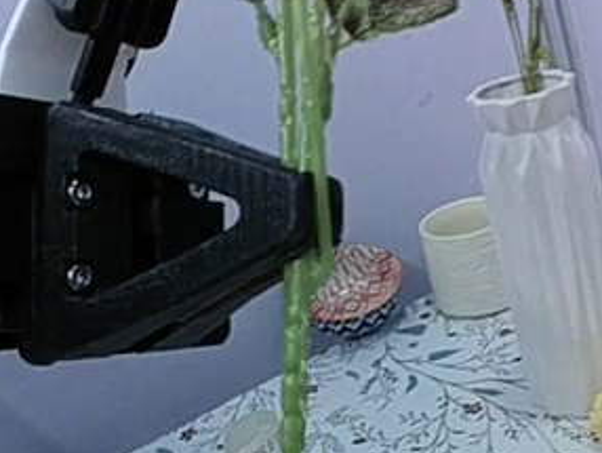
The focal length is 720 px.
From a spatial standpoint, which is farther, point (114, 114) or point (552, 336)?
point (552, 336)

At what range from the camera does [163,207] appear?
190 mm

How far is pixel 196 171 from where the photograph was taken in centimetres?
15.9

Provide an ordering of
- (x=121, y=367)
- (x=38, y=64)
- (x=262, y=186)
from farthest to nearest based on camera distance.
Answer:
(x=121, y=367) → (x=38, y=64) → (x=262, y=186)

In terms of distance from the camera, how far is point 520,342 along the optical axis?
1.612 ft

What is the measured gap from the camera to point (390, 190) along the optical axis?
2.552 feet

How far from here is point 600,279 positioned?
0.443 metres

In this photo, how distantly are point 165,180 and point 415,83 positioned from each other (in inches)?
24.05

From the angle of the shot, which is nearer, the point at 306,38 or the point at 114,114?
the point at 306,38

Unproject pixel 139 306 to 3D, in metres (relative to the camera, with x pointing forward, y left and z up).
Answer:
(0.164, 0.038, -0.018)

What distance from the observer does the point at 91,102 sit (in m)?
0.210

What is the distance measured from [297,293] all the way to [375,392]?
0.473 m

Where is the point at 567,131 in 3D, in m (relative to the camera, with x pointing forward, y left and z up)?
(0.418, -0.163, 0.060)

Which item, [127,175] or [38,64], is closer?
[127,175]

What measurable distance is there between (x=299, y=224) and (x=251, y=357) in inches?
23.97

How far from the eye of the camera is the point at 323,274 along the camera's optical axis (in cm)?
15.5

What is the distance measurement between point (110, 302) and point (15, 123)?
0.179ft

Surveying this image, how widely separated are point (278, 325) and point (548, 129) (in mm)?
404

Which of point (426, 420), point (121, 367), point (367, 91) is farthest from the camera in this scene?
point (367, 91)

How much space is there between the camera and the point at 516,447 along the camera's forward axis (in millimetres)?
479

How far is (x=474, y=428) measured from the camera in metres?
0.515

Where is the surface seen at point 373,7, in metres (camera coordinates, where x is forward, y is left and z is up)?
(0.149, -0.015, 0.047)

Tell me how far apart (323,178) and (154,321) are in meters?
0.053
